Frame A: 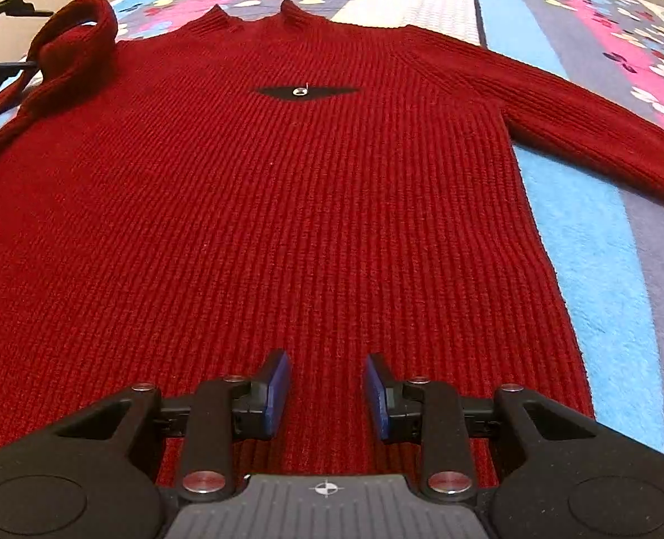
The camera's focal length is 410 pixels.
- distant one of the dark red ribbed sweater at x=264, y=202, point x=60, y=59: Point x=60, y=59.
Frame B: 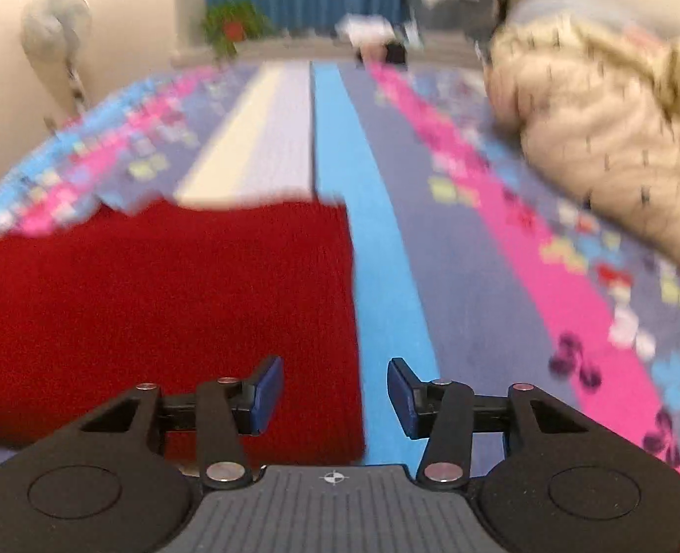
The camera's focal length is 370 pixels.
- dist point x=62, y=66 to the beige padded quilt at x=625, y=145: 2411 millimetres.
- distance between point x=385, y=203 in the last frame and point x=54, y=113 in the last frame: 2192 millimetres.
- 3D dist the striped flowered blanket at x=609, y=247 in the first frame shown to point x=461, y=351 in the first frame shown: 140 millimetres.
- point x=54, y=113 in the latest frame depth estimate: 1523 millimetres.
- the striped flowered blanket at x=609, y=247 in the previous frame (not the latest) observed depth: 222 millimetres.
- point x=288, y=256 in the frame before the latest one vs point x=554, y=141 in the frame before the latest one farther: Point x=554, y=141 in the frame before the latest one.
